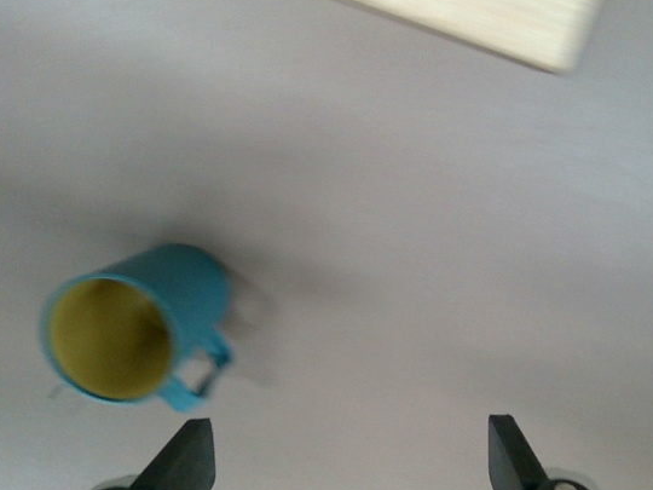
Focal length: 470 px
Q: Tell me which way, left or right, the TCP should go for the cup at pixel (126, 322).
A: Left
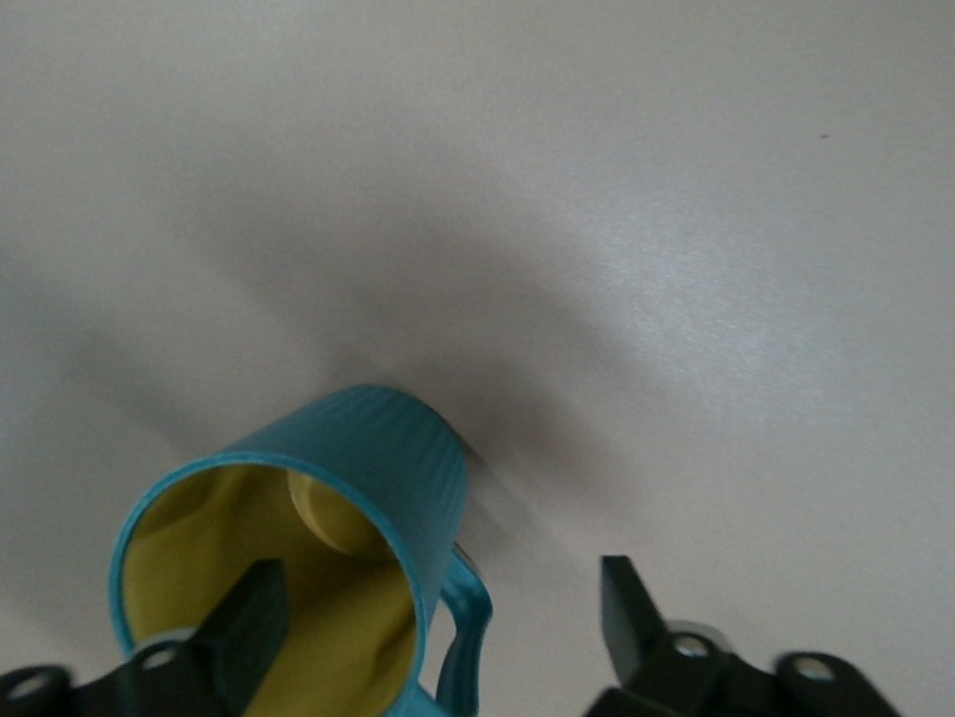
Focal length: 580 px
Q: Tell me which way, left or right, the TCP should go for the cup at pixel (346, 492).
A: Left
